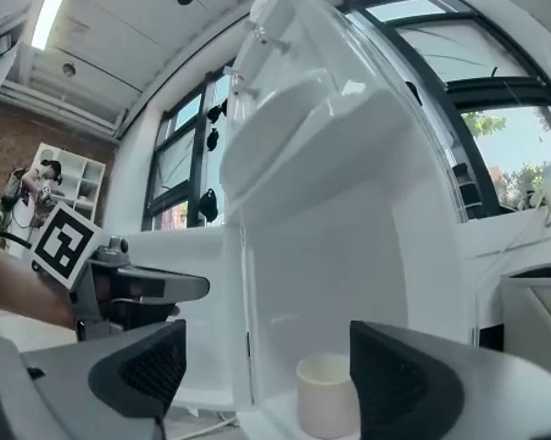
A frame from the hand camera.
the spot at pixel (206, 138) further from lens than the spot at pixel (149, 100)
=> No
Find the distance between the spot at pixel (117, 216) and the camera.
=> 168 cm
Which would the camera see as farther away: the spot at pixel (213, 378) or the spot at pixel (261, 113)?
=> The spot at pixel (213, 378)
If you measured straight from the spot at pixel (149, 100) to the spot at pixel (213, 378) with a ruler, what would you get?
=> 329 cm
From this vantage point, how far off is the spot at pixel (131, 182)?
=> 180 cm
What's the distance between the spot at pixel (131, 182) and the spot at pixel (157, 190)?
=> 39 cm
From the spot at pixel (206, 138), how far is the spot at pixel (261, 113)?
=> 168 cm
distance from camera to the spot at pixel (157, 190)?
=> 184 cm
